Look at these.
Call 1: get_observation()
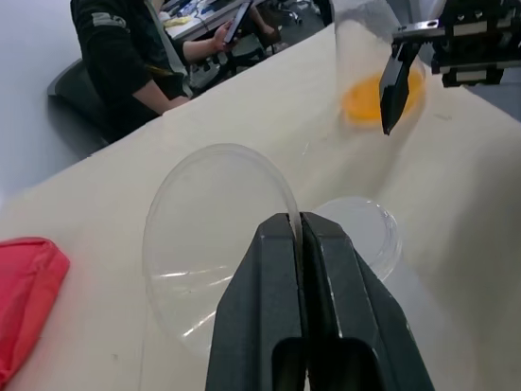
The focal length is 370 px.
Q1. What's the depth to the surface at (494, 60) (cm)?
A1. about 24.4 centimeters

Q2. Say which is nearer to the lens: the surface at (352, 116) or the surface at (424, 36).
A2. the surface at (424, 36)

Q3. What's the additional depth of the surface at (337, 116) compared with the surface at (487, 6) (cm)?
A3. about 23.5 centimeters

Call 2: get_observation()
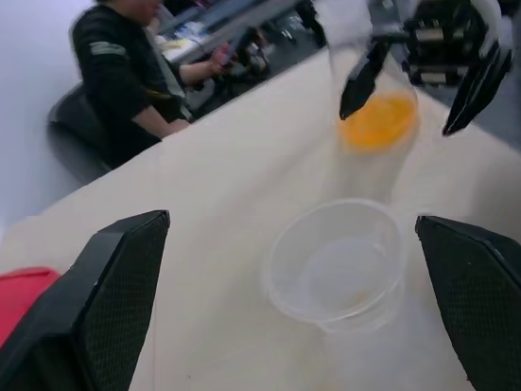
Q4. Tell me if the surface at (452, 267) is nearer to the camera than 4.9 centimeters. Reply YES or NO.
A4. NO

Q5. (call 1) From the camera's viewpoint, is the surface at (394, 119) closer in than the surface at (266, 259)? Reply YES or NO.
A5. NO

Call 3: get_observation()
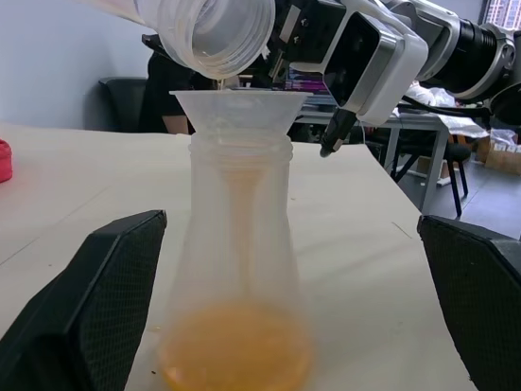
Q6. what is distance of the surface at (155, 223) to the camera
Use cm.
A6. about 9.3 centimeters

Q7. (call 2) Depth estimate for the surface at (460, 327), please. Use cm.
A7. about 7.8 centimeters

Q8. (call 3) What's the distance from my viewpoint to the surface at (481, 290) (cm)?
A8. about 7.1 centimeters

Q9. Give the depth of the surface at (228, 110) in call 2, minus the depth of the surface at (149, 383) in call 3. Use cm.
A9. 53.4 centimeters

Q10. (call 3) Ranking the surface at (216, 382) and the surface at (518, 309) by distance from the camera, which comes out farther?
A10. the surface at (216, 382)

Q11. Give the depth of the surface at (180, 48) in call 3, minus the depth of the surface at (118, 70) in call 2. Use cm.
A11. -74.9 centimeters

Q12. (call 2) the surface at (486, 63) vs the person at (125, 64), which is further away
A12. the person at (125, 64)

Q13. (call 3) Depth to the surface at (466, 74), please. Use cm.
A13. about 28.6 centimeters

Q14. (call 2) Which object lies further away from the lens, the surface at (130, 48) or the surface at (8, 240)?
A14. the surface at (130, 48)

